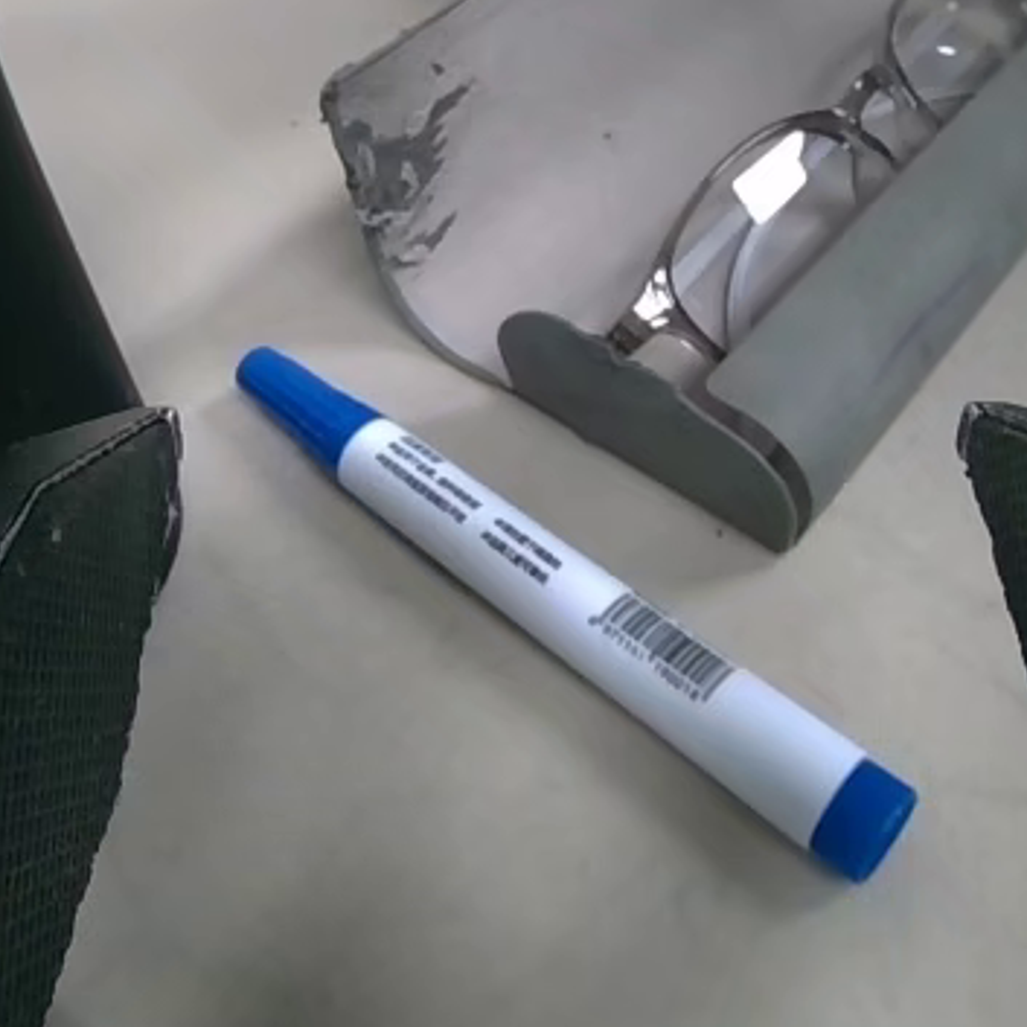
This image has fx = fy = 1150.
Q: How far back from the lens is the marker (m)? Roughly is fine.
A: Roughly 0.14 m.
